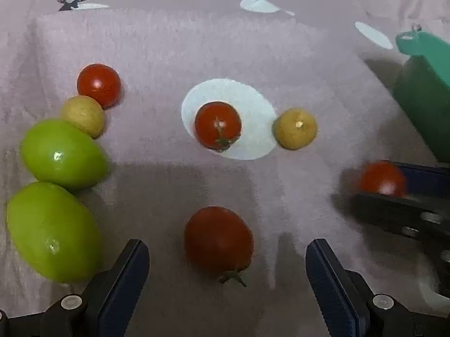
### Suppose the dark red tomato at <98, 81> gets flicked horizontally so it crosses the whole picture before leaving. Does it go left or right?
right

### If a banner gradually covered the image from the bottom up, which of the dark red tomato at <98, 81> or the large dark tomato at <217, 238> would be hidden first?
the large dark tomato

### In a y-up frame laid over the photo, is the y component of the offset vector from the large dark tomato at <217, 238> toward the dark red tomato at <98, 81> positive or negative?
positive

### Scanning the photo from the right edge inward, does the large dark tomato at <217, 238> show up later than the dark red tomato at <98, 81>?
no

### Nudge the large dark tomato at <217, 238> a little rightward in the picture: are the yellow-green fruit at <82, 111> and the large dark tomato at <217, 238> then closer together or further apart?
further apart

